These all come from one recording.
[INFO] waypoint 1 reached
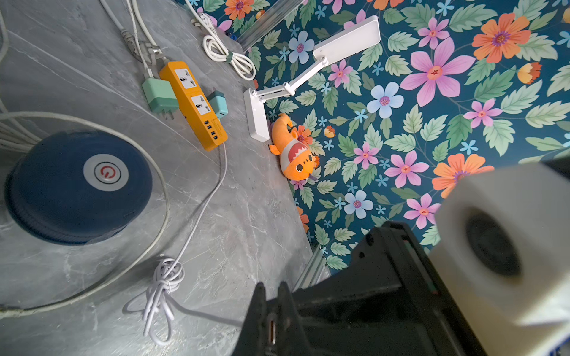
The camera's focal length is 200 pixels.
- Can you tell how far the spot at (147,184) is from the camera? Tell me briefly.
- The depth is 186 mm.
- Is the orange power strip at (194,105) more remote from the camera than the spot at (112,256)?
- yes
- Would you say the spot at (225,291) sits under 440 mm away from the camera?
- yes
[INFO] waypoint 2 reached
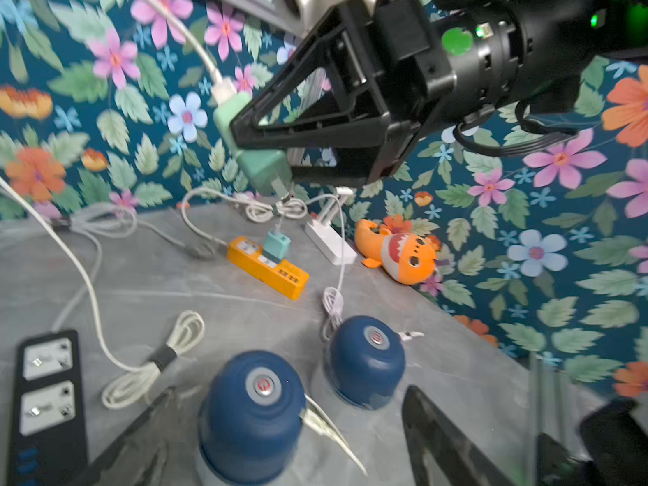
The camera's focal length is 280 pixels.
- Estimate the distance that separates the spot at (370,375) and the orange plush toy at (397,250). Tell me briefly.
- Close to 394 mm.
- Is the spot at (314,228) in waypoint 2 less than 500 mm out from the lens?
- no
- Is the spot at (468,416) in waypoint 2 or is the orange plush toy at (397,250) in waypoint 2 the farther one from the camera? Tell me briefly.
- The farther one is the orange plush toy at (397,250) in waypoint 2.
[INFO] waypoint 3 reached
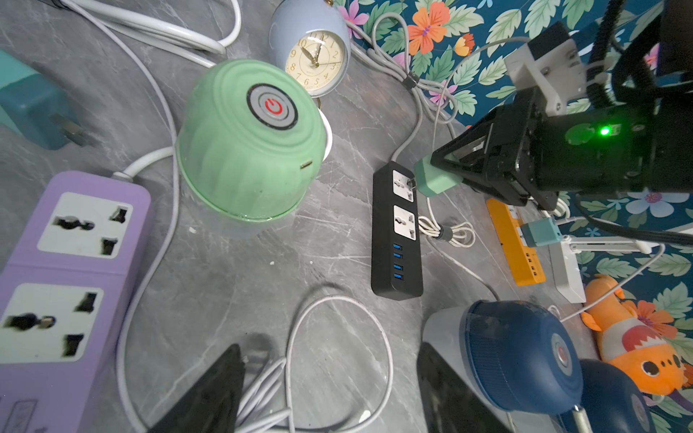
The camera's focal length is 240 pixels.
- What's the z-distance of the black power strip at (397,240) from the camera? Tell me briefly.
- I'd say 272 mm.
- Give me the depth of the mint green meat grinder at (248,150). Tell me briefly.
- 121 mm or so.
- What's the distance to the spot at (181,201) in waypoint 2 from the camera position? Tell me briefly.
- 602 mm or so.
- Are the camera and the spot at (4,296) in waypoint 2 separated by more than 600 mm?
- no
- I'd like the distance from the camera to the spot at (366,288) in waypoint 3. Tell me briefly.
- 263 mm from the camera.
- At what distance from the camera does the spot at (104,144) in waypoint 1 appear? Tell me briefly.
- It's 163 mm away.
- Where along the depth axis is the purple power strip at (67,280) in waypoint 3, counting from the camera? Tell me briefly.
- It's roughly 129 mm from the lens.
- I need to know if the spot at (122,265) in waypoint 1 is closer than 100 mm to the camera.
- no
